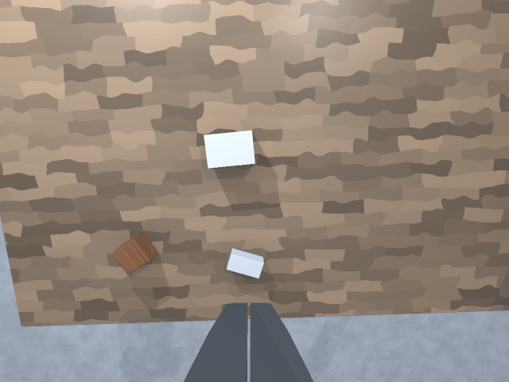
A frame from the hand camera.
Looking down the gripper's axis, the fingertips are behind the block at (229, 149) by 10.7 inches.
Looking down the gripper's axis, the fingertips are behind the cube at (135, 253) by 10.7 inches.
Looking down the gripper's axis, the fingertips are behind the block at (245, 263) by 11.2 inches.
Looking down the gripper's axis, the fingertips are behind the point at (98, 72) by 12.3 inches.
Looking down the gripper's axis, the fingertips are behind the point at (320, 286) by 12.1 inches.
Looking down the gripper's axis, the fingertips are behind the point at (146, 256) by 10.8 inches.
